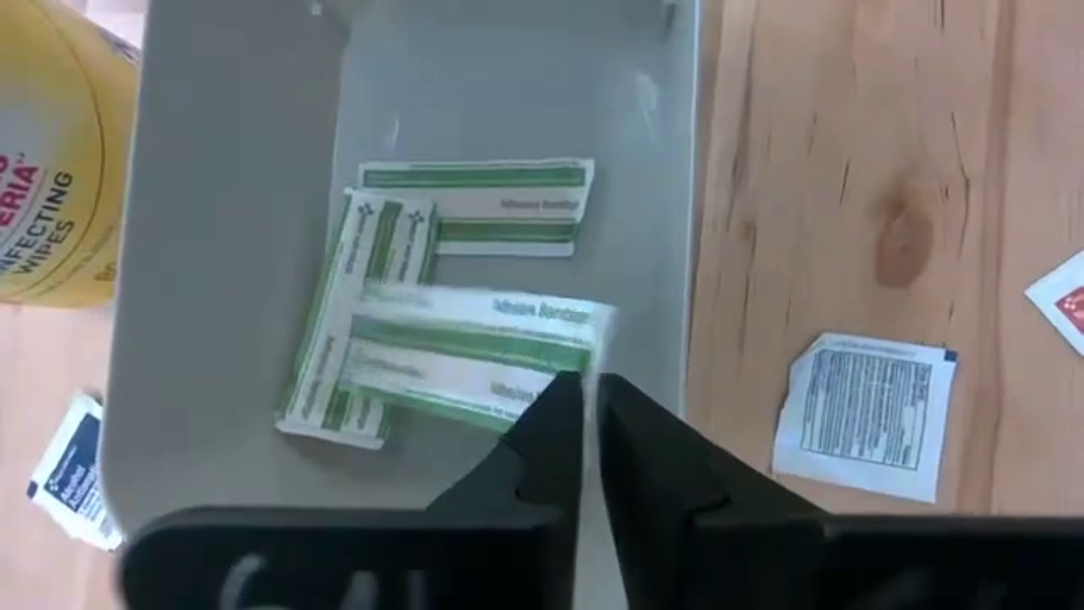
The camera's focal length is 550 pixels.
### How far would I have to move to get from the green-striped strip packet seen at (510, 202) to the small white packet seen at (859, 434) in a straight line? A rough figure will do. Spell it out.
Six inches

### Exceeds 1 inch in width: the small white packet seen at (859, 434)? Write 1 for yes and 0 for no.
1

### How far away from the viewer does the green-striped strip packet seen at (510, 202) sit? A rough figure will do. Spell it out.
Eight inches

